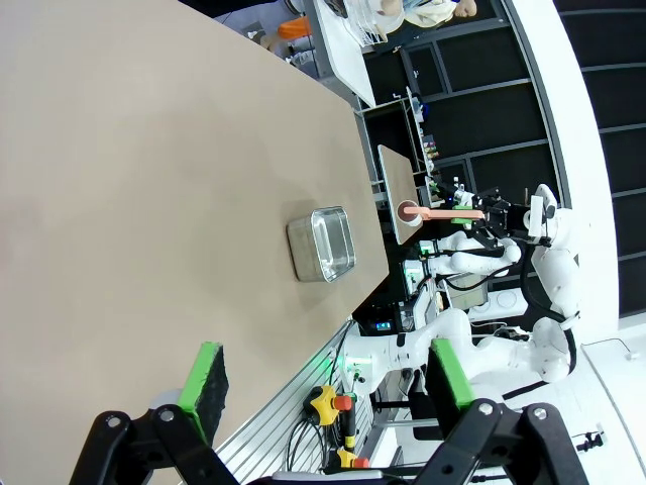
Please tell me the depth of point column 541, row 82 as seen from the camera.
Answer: 12.1 feet.
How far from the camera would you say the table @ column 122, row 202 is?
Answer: 1.1 feet.
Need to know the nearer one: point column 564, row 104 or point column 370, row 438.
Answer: Point column 370, row 438.
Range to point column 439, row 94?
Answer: 14.0 feet.
